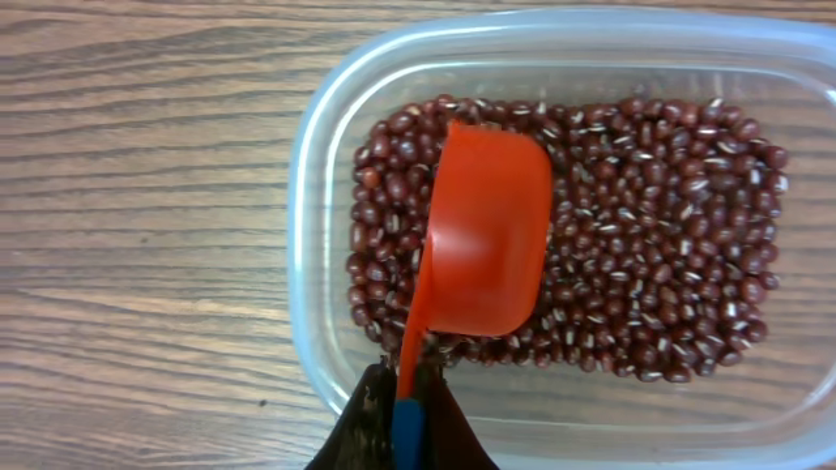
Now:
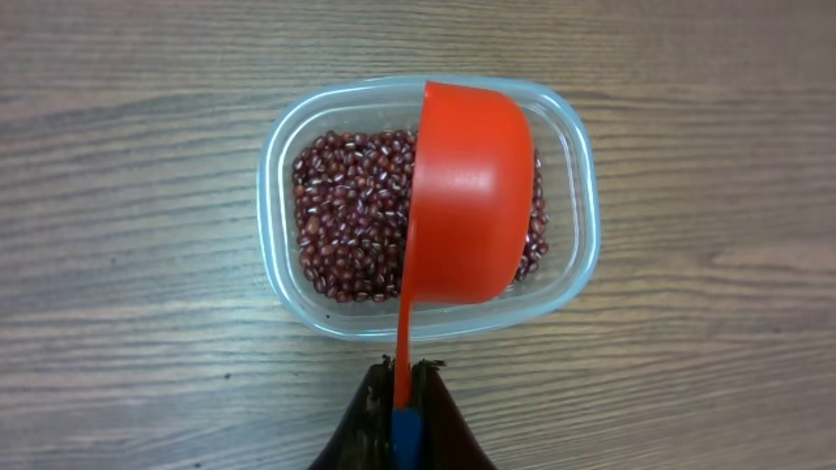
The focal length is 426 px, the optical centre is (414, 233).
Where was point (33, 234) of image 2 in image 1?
[61, 197]
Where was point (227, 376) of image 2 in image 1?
[263, 403]
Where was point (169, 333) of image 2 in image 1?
[200, 338]
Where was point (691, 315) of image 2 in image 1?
out of view
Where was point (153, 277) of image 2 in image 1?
[186, 267]
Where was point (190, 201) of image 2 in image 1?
[235, 176]
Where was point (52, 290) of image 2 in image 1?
[79, 266]
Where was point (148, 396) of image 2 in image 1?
[173, 406]
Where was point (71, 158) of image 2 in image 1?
[102, 106]
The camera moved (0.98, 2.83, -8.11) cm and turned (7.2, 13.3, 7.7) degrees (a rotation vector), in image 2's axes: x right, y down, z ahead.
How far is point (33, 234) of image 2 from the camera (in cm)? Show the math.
Same point in image 1: (61, 197)
Lens distortion: small
Without the rotation = (61, 197) rotated by (-7.2, -13.3, -7.7) degrees = (-151, 317)
Parallax in x = -151 - 33 = -184 px
Pixels from centre = -151 - 414 = -565 px
Depth = (focal length * move right - pixels from centre * move ahead) / parallax = (426 * 0.98 - (-565) * (-8.11)) / (-184) = (417.48 - 4582.15) / (-184) = -4164.67 / (-184) = 22.6 cm
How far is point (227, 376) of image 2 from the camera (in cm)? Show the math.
Same point in image 1: (263, 403)
Lens distortion: small
Without the rotation = (263, 403) rotated by (-7.2, -13.3, -7.7) degrees = (158, 524)
Parallax in y = 524 - 376 = 148 px
Pixels from centre = 524 - 233 = 291 px
Depth = (focal length * move down - pixels from centre * move ahead) / parallax = (426 * 2.83 - 291 * (-8.11)) / 148 = (1205.58 - (-2360.01)) / 148 = 3565.59 / 148 = 24.1 cm
